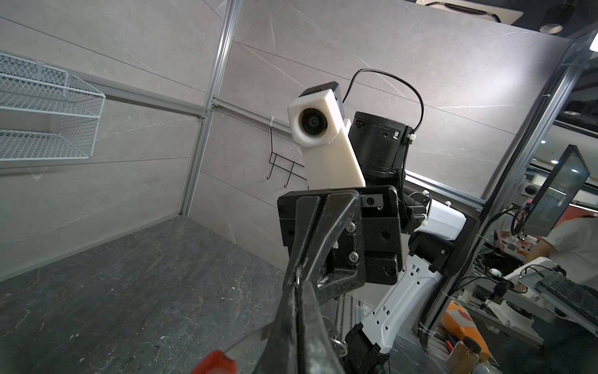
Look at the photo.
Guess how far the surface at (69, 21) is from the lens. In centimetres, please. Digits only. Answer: 41.1
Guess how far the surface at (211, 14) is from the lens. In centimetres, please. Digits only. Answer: 70.7
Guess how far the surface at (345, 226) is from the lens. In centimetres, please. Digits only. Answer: 14.0
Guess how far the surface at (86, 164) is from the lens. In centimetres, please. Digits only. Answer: 53.2
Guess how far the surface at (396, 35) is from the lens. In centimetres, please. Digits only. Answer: 65.3
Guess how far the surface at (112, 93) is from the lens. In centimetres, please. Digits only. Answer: 51.2
